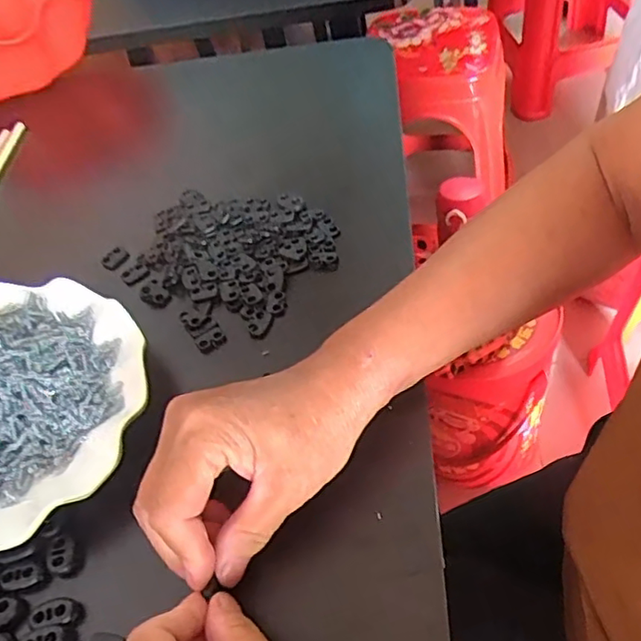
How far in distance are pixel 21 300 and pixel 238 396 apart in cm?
22.3

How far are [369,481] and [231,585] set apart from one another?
84 millimetres

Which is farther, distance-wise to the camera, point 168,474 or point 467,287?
point 467,287

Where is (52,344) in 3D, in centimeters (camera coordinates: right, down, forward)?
(-15.5, 2.0, 38.8)

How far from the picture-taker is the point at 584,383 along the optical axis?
1.188 meters

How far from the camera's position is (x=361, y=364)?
29.1 cm

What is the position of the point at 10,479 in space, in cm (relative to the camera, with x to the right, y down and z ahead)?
(-16.7, 9.1, 34.8)

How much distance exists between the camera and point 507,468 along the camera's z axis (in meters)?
1.031

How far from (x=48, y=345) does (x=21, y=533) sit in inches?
4.62

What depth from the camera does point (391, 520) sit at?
287mm

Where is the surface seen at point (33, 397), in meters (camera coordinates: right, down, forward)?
(-0.158, 0.048, 0.364)

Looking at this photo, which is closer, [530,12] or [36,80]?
[36,80]

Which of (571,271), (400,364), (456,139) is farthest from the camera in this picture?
(456,139)

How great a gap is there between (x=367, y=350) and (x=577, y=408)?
106.9 cm

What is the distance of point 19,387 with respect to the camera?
1.208 feet

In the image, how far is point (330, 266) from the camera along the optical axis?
42.2cm

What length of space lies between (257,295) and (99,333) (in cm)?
9.8

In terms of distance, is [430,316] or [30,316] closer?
[430,316]

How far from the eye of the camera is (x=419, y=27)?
1.268 meters

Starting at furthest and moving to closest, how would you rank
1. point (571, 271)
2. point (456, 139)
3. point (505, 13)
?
point (505, 13) → point (456, 139) → point (571, 271)

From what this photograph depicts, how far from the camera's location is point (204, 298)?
16.53 inches

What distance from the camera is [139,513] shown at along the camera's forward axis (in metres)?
0.269

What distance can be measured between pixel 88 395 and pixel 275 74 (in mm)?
380
